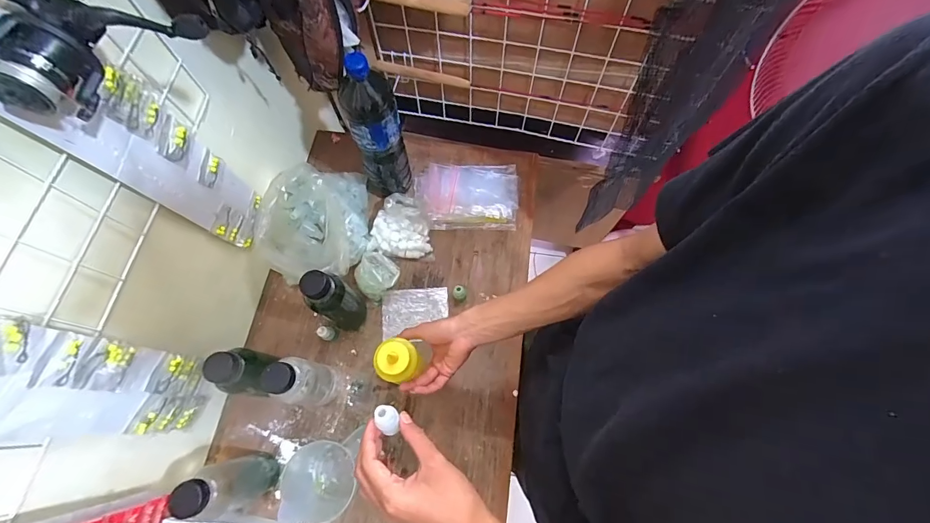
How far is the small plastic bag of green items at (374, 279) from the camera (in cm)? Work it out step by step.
Edge pixels: (387, 256), (363, 294)
True size ≈ 8.2 cm
Apparent size = √((387 - 363)² + (294 - 256)²) = 45 px
Focal length ≈ 390 px
Distance from the camera = focal length · true size / apparent size = 390 · 8.2 / 45 = 71.1 cm
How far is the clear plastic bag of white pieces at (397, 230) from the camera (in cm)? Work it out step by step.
Edge pixels: (401, 194), (401, 258)
True size ≈ 12.3 cm
Apparent size = 258 - 194 = 64 px
Distance from the camera = focal length · true size / apparent size = 390 · 12.3 / 64 = 75.0 cm
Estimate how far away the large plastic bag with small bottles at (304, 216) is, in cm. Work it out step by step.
Edge pixels: (296, 165), (296, 284)
True size ≈ 21.7 cm
Apparent size = 284 - 165 = 119 px
Distance from the camera = focal length · true size / apparent size = 390 · 21.7 / 119 = 71.1 cm
